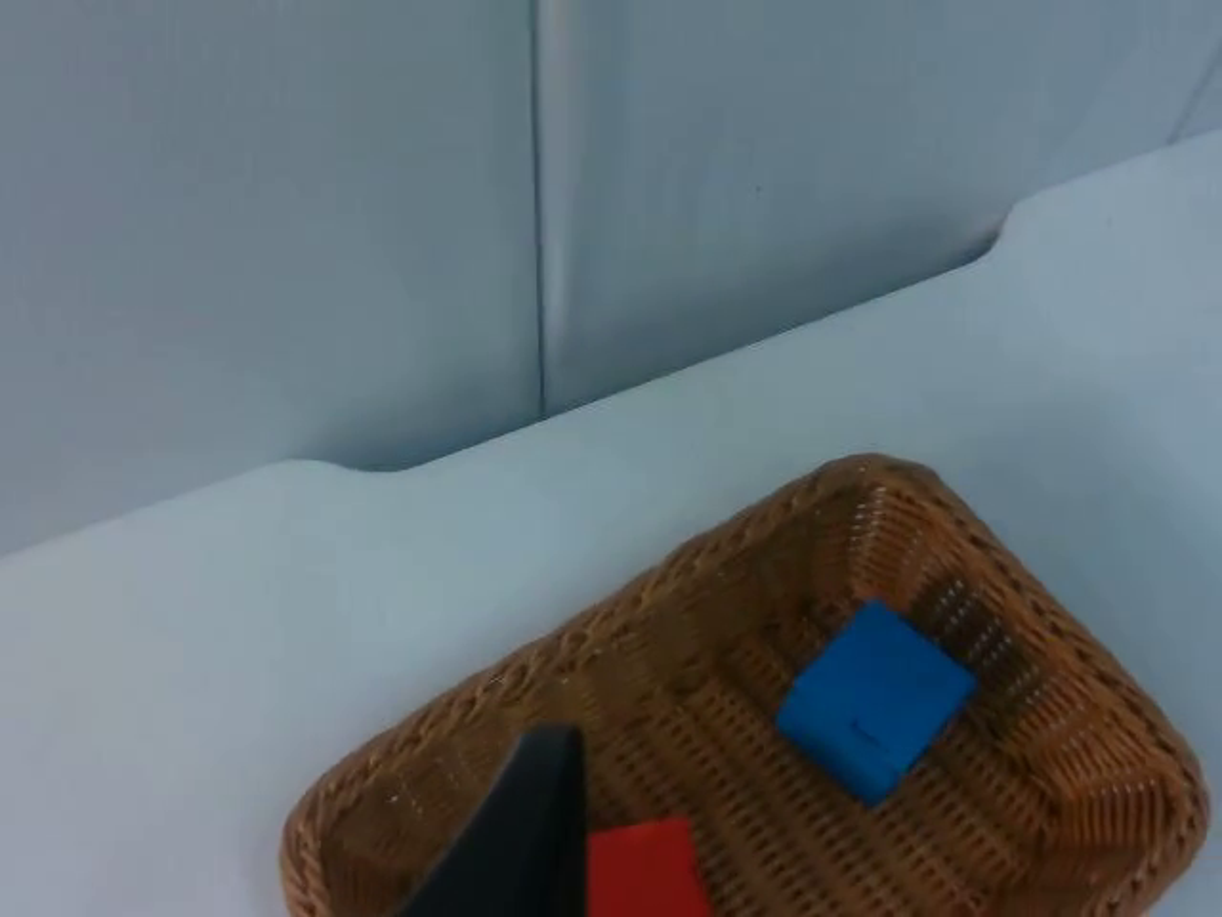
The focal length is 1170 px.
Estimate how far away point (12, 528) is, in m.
0.504
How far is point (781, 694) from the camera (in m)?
0.487
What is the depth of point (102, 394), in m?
0.465
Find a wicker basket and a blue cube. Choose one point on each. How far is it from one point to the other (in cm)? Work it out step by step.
Wicker basket: pixel (1058, 801), depth ≈ 9.7 cm
Blue cube: pixel (881, 692), depth ≈ 43.4 cm
Gap in the image plane ≈ 8.1 cm
Depth gap = 43.4 - 9.7 = 33.7 cm
Total distance = √(gap in the image plane² + depth gap²) = √(8.1² + 33.7²) = 34.7 cm
